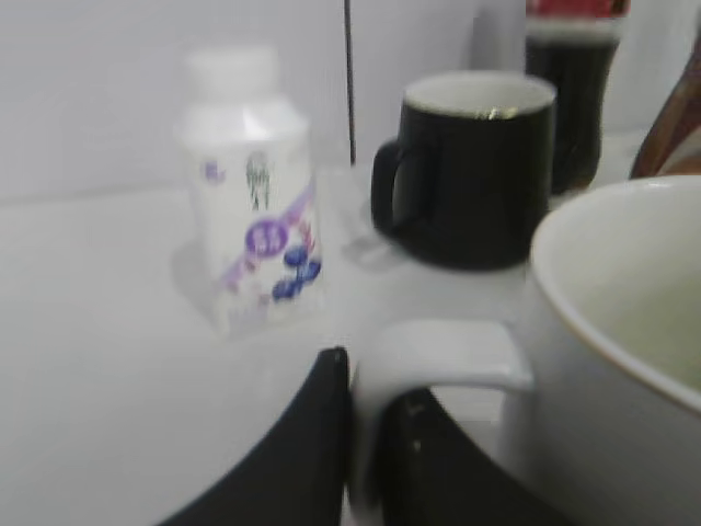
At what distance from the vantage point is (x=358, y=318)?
0.27 meters

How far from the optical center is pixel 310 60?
405mm

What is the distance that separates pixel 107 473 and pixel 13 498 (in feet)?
0.10

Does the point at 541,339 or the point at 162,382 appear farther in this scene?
the point at 162,382

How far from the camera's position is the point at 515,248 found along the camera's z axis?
29.5cm

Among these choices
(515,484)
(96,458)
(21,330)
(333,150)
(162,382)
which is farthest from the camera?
(333,150)

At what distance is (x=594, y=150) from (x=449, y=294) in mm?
171

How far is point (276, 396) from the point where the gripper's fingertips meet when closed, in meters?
0.11

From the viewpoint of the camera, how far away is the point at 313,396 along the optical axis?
95 millimetres

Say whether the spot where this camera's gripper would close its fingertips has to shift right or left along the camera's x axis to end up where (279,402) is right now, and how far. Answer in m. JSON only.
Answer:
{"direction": "left", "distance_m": 0.031}

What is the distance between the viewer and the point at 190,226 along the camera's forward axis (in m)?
0.36

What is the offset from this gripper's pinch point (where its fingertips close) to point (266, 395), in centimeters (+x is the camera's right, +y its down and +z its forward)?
(-3.7, 2.7, 10.2)

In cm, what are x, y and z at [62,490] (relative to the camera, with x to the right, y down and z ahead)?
(-10.0, 8.5, 18.8)

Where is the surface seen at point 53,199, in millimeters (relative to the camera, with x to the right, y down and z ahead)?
(-222, -33, 405)

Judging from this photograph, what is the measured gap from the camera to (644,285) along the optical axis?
0.12 metres

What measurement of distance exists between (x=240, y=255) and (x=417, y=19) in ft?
0.86

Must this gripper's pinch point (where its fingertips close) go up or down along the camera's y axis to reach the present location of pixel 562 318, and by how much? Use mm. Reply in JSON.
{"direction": "up", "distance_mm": 24}

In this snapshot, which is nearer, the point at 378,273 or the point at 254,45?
the point at 378,273

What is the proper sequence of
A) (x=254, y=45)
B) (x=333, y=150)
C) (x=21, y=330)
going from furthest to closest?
(x=333, y=150) → (x=254, y=45) → (x=21, y=330)

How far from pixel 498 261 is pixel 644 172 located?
0.09m

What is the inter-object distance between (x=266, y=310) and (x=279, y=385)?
41mm

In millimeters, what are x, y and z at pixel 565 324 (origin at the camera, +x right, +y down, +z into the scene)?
(32, 12, 80)

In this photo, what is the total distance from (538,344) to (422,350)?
0.062 feet

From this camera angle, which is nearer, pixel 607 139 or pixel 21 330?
pixel 21 330

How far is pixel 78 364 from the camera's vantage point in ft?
0.80

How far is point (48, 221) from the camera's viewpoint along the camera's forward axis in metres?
0.37

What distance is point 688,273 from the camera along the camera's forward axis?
0.12 metres
